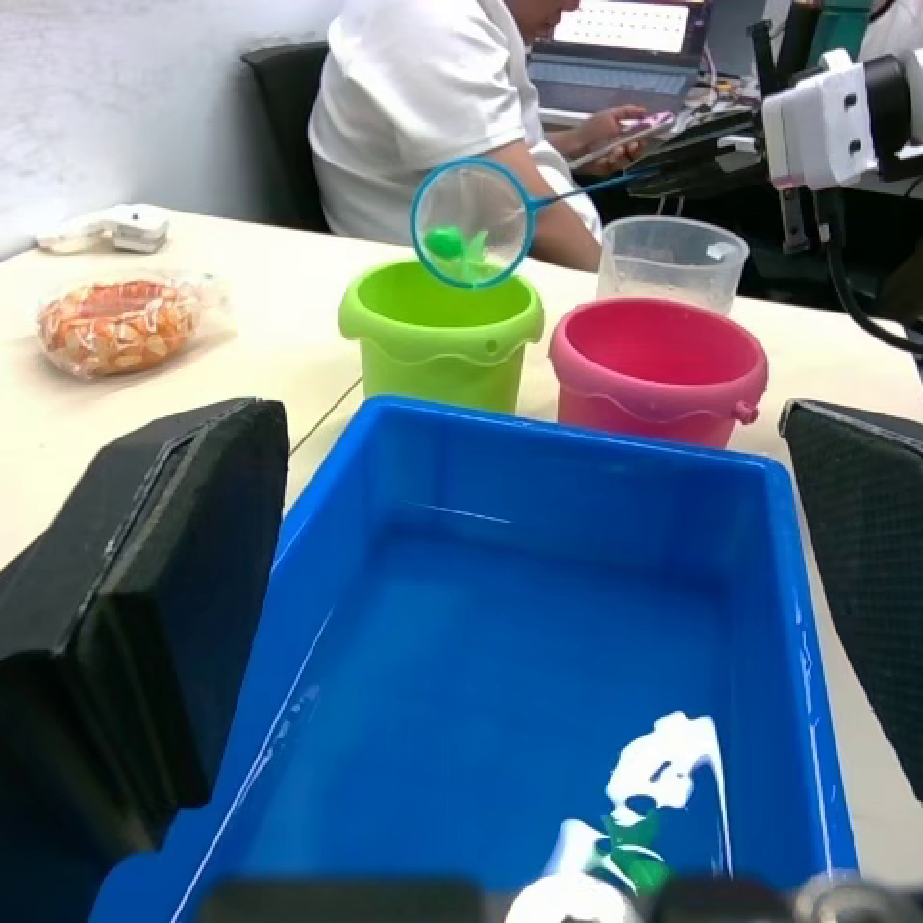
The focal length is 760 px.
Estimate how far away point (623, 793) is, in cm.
24.1
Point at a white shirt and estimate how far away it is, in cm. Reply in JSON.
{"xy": [427, 87], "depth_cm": 83.0}
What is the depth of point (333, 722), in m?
0.262
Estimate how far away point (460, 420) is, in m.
0.324
